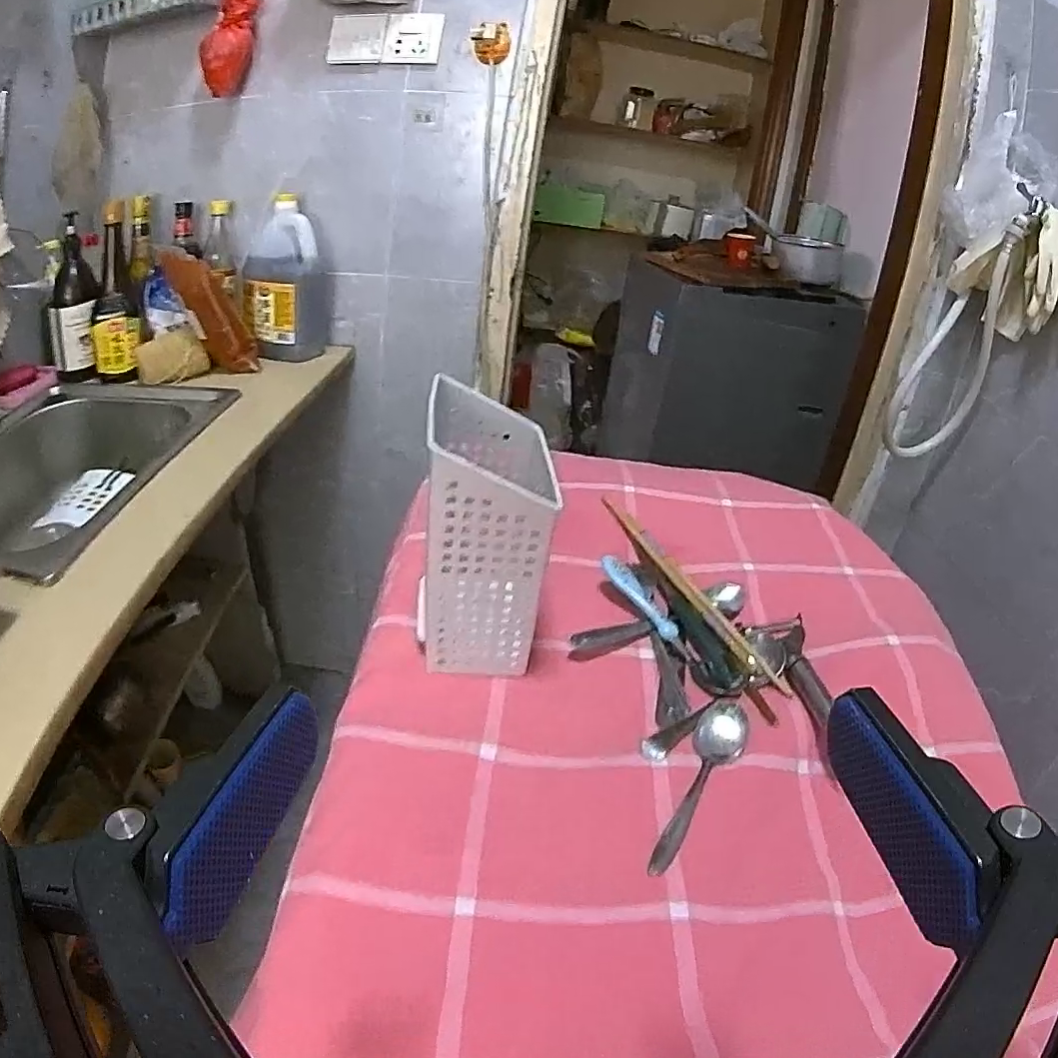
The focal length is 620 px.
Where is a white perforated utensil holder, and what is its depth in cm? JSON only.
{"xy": [489, 556], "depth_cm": 34.9}
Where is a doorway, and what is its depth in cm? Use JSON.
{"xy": [733, 172], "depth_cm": 196.3}
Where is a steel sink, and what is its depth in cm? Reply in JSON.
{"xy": [54, 462], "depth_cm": 64.9}
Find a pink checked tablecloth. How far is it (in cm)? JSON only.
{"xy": [583, 901], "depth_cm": 25.7}
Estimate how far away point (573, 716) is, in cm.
38.0
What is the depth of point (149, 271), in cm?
69.8
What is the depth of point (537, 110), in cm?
75.8
